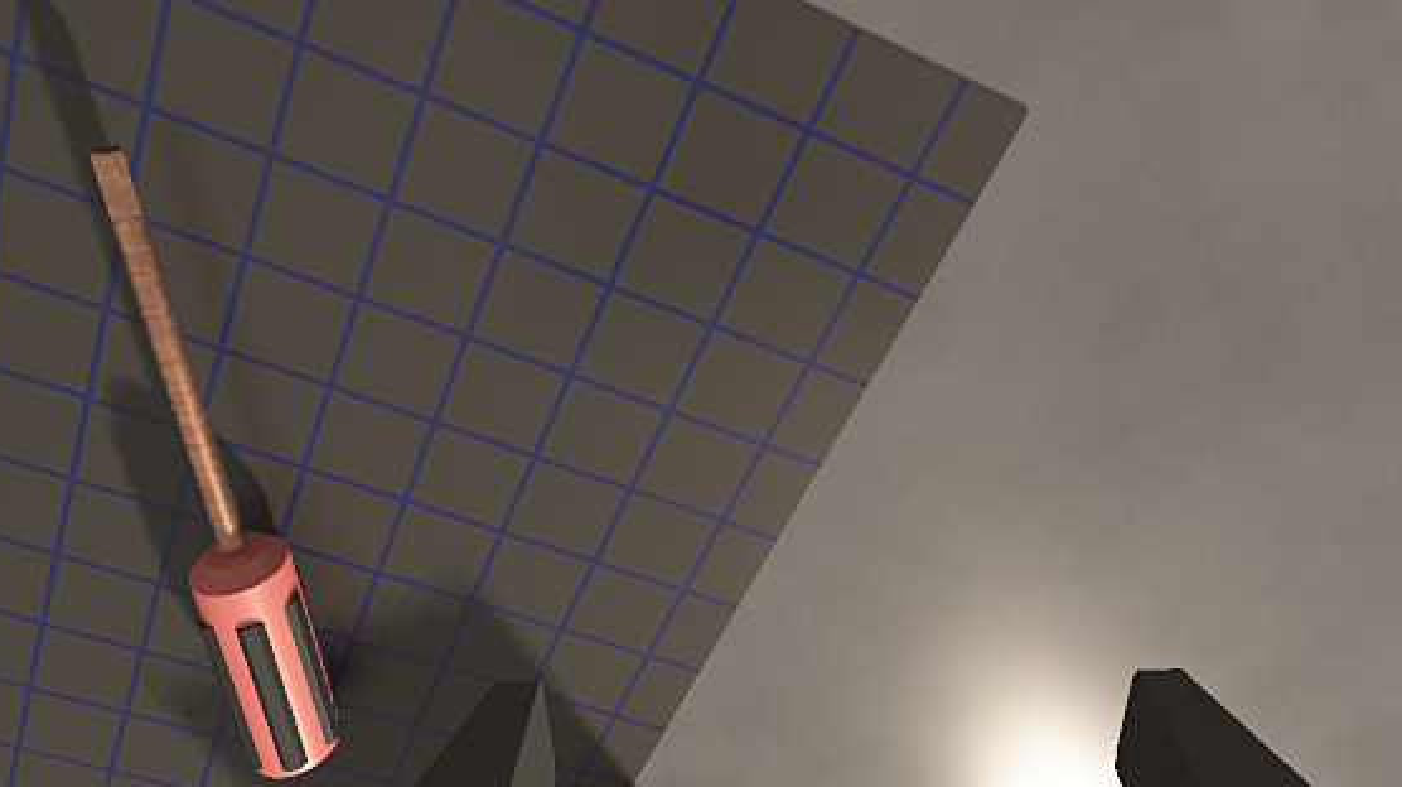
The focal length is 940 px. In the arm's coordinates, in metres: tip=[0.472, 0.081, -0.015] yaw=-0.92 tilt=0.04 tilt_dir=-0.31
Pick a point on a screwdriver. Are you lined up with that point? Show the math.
Screwdriver: pixel (240, 568)
Spot straight below the gripper: (795, 456)
Gap right in the picture ≈ -0.092 m
Gap up in the picture ≈ -0.009 m
Picture right, in the arm's axes = (cos(yaw), sin(yaw)) = (cos(-0.92), sin(-0.92)) = (0.606, -0.796)
Picture up, in the arm's axes = (-sin(yaw), cos(yaw)) = (0.796, 0.606)
Move = gap right × picture right + gap up × picture up = -0.092 × (0.606, -0.796) + (-0.009) × (0.796, 0.606) = (-0.063, 0.068) m
New position = tip + move = (0.472, 0.081) + (-0.063, 0.068) = (0.409, 0.149) m
Length of the move = √((-0.063)² + 0.068²) = 0.093 m
Lined up (within 0.02 m)? 0.093 ≥ 0.02, so no
